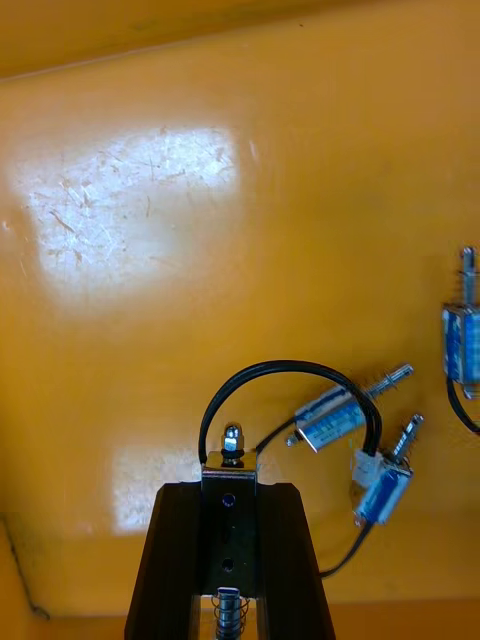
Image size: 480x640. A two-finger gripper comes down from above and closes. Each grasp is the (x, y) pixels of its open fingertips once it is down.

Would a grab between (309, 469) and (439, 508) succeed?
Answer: Yes

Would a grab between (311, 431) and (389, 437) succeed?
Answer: No

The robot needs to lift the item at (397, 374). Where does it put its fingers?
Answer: [[335, 472], [425, 486]]

